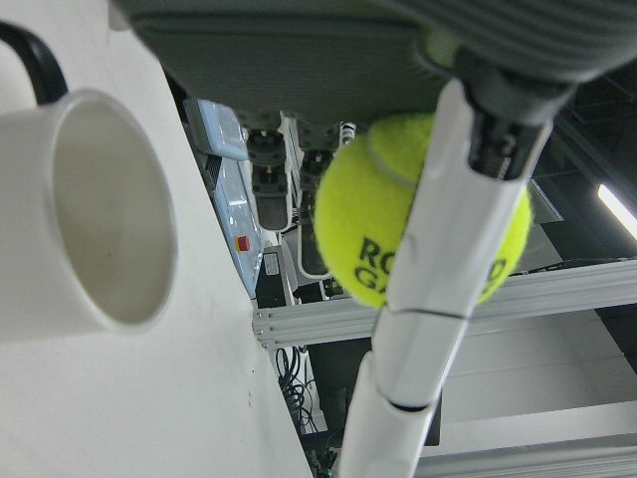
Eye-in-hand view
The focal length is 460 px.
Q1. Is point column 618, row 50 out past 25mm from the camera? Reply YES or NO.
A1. YES

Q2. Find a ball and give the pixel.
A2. column 364, row 204

